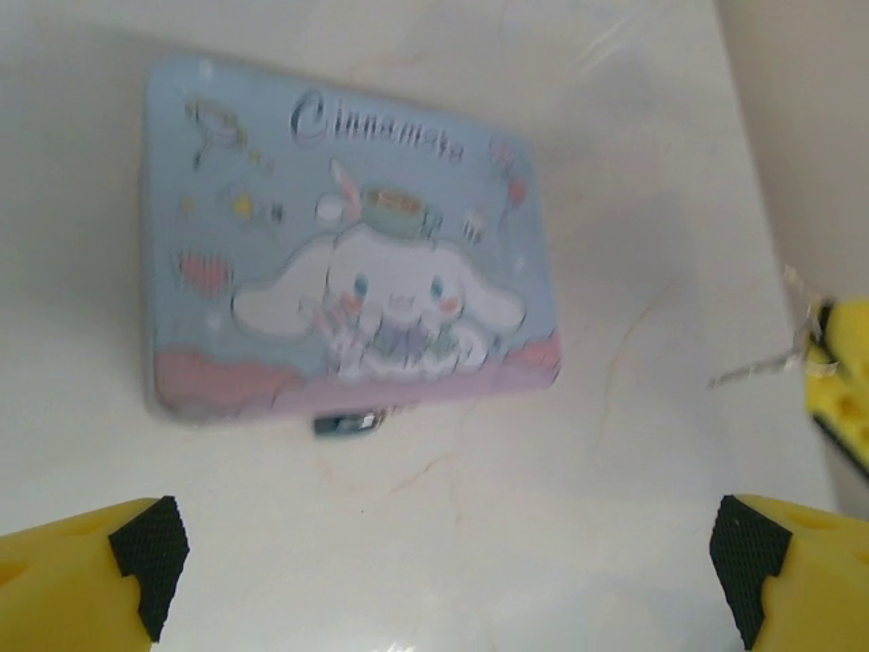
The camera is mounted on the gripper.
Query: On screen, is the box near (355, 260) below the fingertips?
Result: No.
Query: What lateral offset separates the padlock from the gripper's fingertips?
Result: In the left-right direction, the padlock is displaced from the claw by 4.7 centimeters to the left.
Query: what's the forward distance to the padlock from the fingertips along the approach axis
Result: Only counting the approach direction, the padlock is forward of the fingertip plane by 14.9 centimeters.
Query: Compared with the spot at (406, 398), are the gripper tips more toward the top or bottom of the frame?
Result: The gripper tips are closer to the bottom edge than the spot at (406, 398).
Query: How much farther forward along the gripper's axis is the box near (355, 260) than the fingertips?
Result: Projected onto the approach axis, the distance from the fingertips to the box comes to 12.8 centimeters.
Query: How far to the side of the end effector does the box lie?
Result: Laterally, the box lies away from the gripper tips by 3.4 centimeters to the left.
